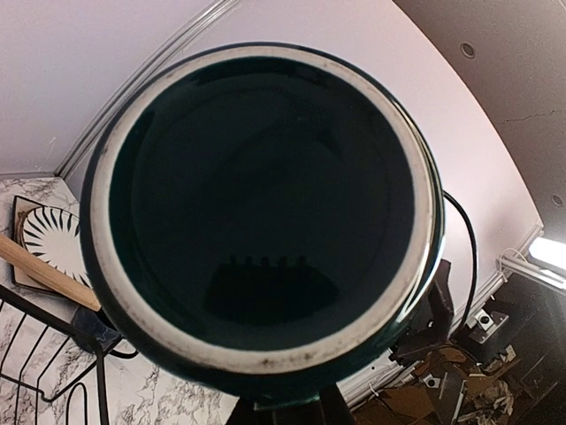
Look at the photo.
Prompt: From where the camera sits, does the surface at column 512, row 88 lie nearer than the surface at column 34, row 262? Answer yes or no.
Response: No.

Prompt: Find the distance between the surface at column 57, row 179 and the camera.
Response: The depth is 0.587 metres.

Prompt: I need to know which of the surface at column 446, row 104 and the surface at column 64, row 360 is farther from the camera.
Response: My answer is the surface at column 446, row 104.

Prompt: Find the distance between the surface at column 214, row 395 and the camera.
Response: Approximately 0.539 metres.

